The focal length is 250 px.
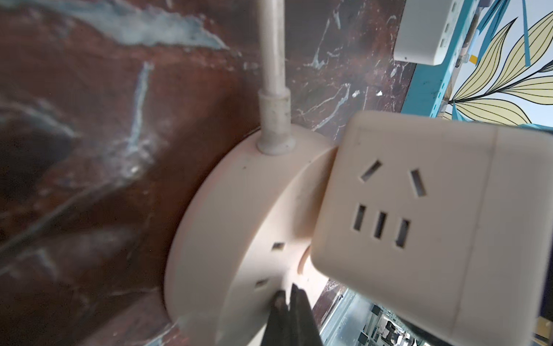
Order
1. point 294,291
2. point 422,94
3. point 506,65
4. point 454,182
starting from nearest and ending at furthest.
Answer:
point 454,182 → point 294,291 → point 422,94 → point 506,65

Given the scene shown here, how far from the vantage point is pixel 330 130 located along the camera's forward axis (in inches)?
5.86

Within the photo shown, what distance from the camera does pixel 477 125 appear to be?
0.065m

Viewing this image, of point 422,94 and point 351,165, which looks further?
point 422,94

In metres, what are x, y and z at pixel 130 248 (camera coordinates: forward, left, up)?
(0.075, 0.042, -0.021)

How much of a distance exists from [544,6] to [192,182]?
87.6 cm

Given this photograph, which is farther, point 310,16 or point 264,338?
point 310,16

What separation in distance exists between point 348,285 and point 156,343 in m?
0.077

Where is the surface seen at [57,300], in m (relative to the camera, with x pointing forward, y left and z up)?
(0.065, 0.054, -0.029)

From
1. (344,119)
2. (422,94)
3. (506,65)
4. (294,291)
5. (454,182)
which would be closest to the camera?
(454,182)

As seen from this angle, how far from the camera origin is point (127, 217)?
2.78 inches

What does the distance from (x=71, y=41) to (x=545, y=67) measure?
35.38 inches

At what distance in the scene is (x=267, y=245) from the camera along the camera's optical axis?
0.076 m

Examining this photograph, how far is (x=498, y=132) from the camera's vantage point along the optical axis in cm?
6.2

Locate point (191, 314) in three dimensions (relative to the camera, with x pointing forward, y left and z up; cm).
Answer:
(8.1, 2.6, -4.2)

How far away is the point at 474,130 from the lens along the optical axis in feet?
0.211

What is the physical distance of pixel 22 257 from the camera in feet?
0.184

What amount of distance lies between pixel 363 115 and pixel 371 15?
3.54 inches

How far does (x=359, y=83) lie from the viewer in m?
0.156

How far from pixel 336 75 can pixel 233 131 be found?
0.073m

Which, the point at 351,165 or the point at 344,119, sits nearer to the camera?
the point at 351,165

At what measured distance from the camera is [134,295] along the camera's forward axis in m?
0.083

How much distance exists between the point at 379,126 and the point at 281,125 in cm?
3.2
